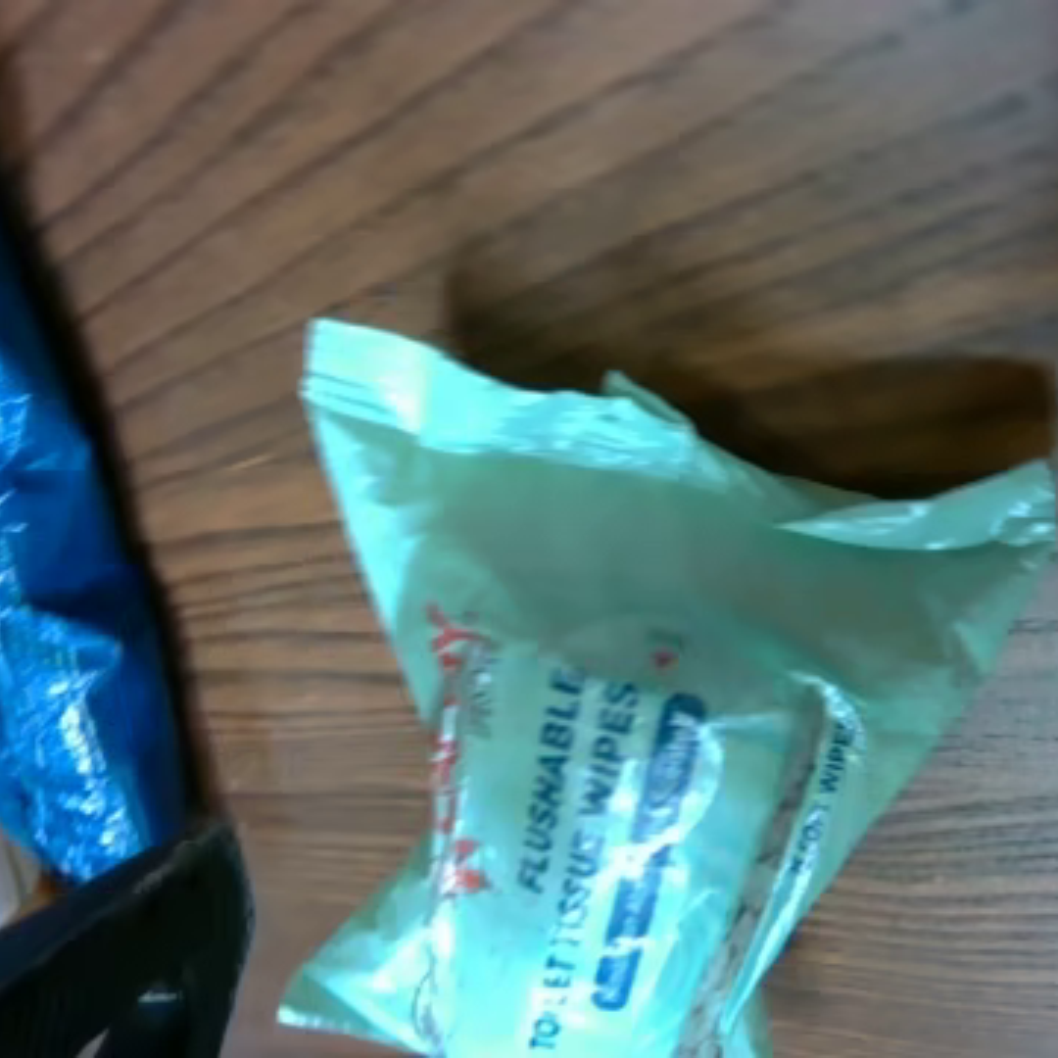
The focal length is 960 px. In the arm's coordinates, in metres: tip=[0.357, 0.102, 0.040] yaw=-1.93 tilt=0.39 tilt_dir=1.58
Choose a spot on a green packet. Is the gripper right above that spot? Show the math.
Green packet: at (695, 630)
Going straight down, the gripper lands at: (710, 785)
Error right in the image ≈ -0.005 m
Error up in the image ≈ 0.015 m
Image right, in the arm's axes = (cos(yaw), sin(yaw)) = (cos(-1.93), sin(-1.93)) = (-0.352, -0.936)
Image up, in the arm's axes = (-sin(yaw), cos(yaw)) = (0.936, -0.352)
Move = error right · image right + error up · image up = -0.005 · (-0.352, -0.936) + 0.015 · (0.936, -0.352) = (0.016, -0.001) m
Target = tip + move = (0.357, 0.102) + (0.016, -0.001) = (0.373, 0.101) m
Distance to move = √(0.016² + (-0.001)²) = 0.016 m
Lined up (within 0.02 m)? 0.016 < 0.02, so yes
